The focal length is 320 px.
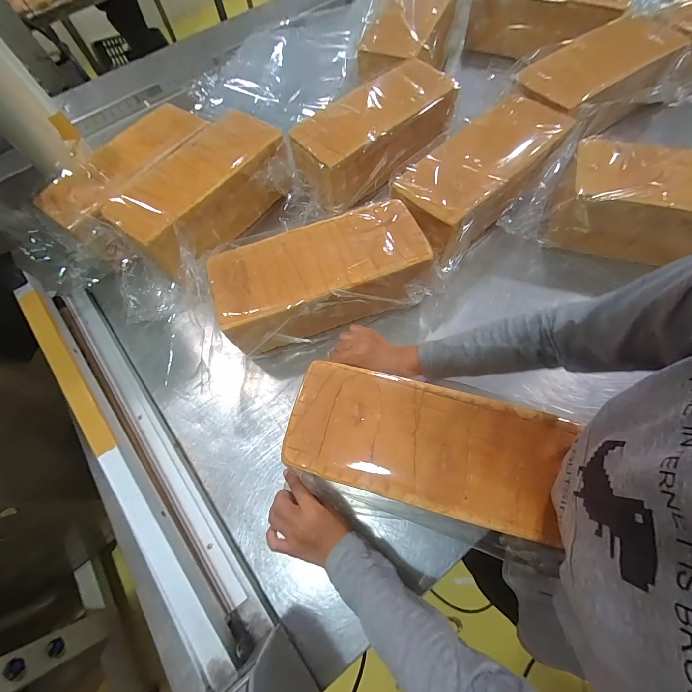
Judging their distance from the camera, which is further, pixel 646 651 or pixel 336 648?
pixel 336 648

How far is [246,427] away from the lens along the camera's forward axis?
1.761ft

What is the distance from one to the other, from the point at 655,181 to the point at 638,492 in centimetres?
54.1

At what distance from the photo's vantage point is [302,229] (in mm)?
525

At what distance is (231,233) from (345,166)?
10.57 inches

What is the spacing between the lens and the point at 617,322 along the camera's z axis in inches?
11.25

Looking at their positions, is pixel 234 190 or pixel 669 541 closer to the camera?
pixel 669 541

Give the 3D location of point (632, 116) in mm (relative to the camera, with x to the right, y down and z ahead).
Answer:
(647, -518, 727)

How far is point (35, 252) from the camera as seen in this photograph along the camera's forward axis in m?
0.62

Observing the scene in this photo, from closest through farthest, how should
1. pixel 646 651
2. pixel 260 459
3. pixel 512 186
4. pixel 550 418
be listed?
pixel 646 651, pixel 550 418, pixel 260 459, pixel 512 186

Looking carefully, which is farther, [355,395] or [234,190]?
[234,190]

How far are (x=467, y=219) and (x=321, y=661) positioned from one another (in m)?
0.66

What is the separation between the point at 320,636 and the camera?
422mm

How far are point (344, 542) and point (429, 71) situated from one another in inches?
34.44

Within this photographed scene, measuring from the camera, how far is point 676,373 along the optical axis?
0.22 m

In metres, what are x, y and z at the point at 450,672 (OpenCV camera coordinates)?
(0.091, 0.285, 0.281)

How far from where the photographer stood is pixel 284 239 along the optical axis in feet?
1.71

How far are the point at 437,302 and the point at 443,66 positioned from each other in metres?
0.72

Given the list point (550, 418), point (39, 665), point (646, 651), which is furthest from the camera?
point (39, 665)

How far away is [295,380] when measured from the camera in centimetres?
56.5

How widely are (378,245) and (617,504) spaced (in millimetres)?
402

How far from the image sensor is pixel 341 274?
0.49 m

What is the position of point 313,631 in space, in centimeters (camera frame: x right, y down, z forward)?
(-4.2, 37.7, 42.4)
